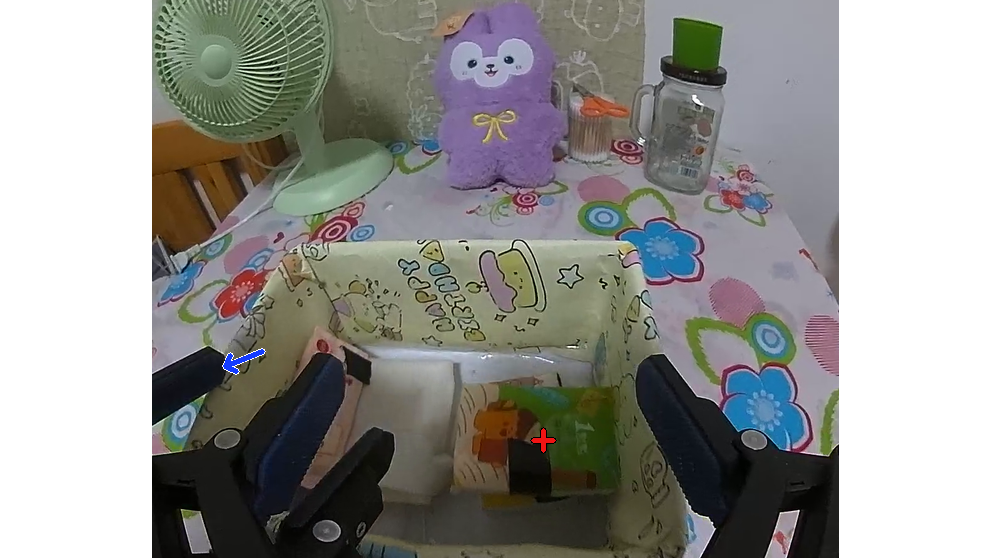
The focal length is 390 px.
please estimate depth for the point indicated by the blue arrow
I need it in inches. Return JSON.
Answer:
{"answer_in": 5.5}
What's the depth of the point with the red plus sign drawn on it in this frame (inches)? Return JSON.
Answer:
{"answer_in": 6.2}
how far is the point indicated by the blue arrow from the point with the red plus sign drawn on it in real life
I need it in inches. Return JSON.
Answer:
{"answer_in": 5.7}
